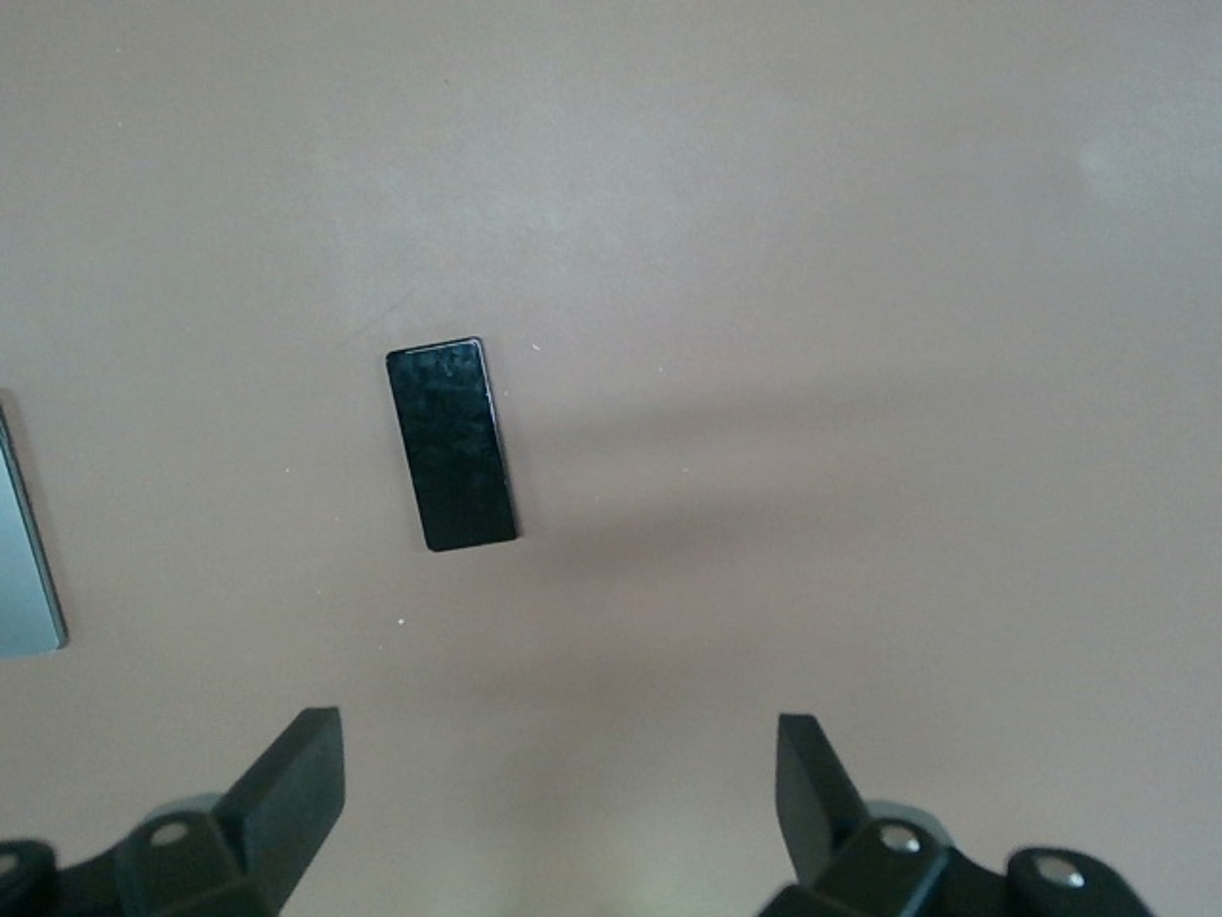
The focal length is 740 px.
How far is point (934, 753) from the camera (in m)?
0.64
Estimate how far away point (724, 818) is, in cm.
64.4
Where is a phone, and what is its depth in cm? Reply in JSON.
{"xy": [440, 381], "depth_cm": 55.4}
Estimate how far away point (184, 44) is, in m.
0.51
